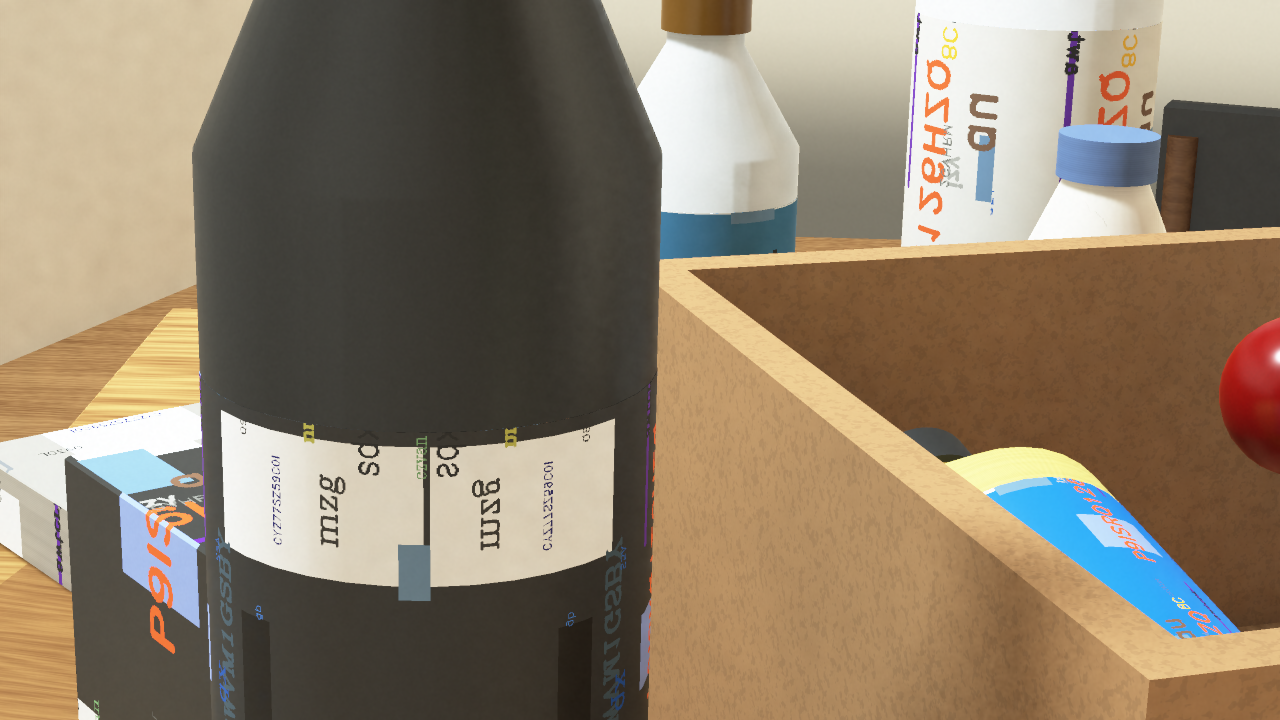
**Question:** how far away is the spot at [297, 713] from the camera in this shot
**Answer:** 0.343 meters

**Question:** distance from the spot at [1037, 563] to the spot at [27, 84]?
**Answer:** 3.840 meters

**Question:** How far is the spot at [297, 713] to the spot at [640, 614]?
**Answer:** 0.059 meters

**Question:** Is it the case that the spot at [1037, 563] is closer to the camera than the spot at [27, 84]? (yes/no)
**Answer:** yes

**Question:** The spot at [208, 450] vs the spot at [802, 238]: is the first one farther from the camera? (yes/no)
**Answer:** no

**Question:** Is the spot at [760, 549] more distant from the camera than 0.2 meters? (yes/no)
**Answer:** yes

